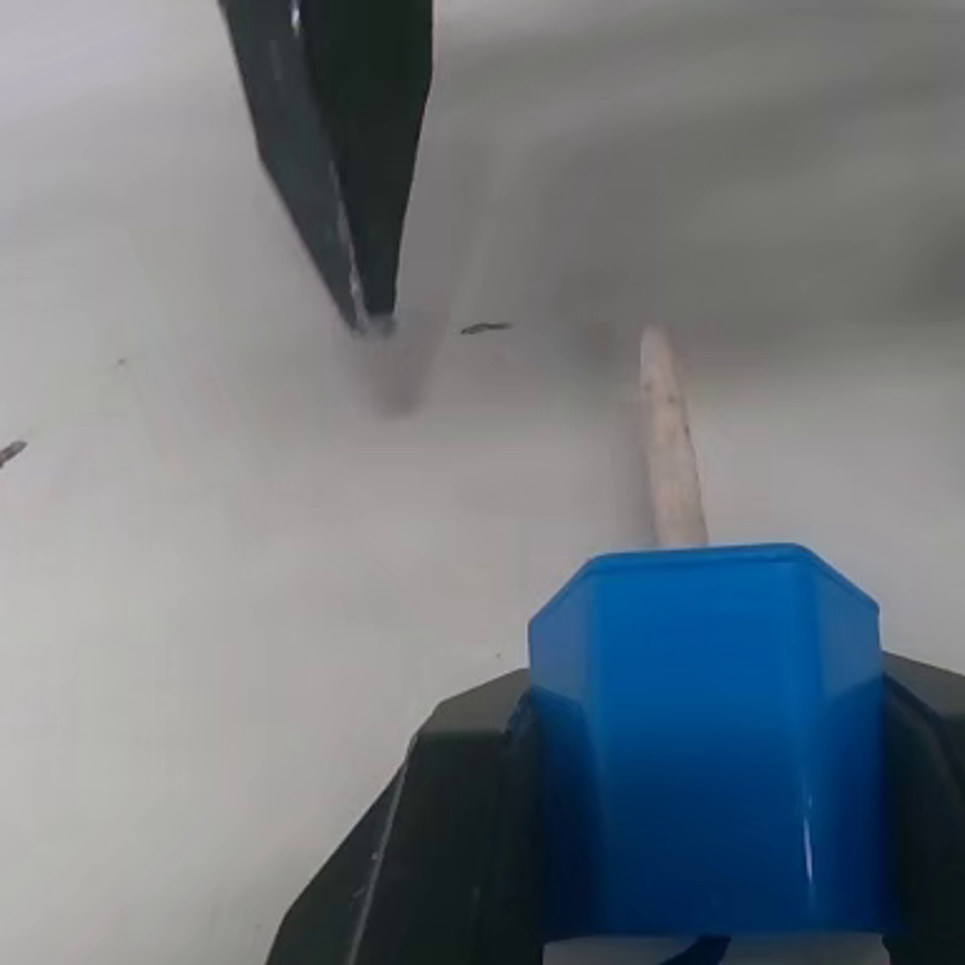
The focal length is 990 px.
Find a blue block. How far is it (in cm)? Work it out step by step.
Location: (707, 679)
Opposite edges: (701, 550), (717, 932)
Span in the image = √((717 − 701)² + (932 − 550)²) = 382 px
Actual span ≈ 3.0 cm
Depth = focal length × actual span ÷ span in the image = 990 × 3.0 ÷ 382 = 7.8 cm
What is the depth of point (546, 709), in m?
0.088
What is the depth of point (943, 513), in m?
0.112
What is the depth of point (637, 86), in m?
0.143
